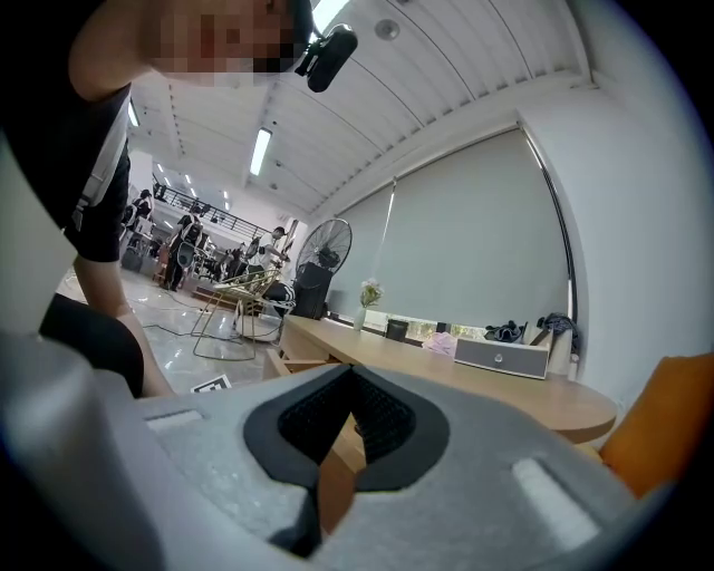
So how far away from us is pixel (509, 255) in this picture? 85.0 cm
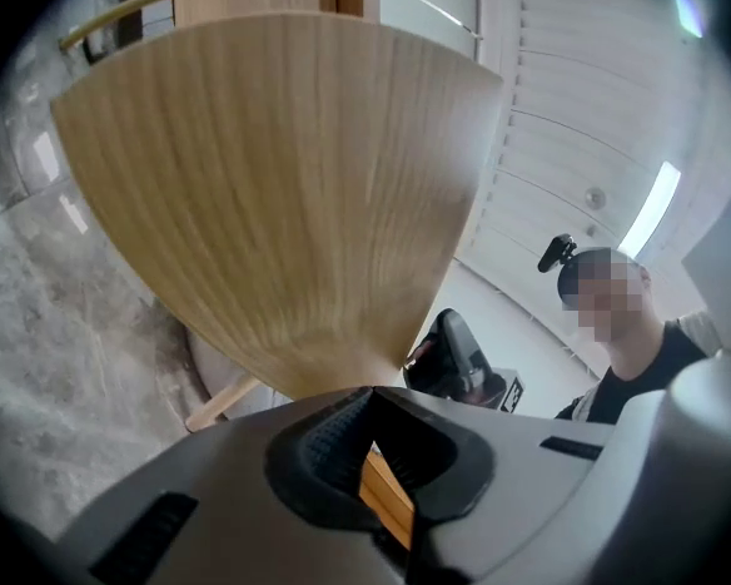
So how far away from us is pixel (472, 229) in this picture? 231.4 cm
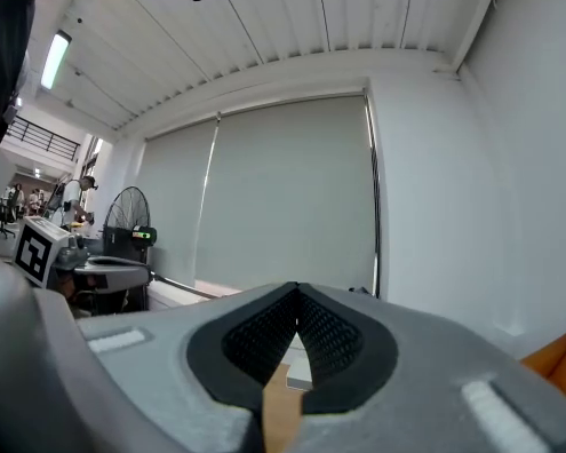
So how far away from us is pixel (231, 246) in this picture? 153.6 cm
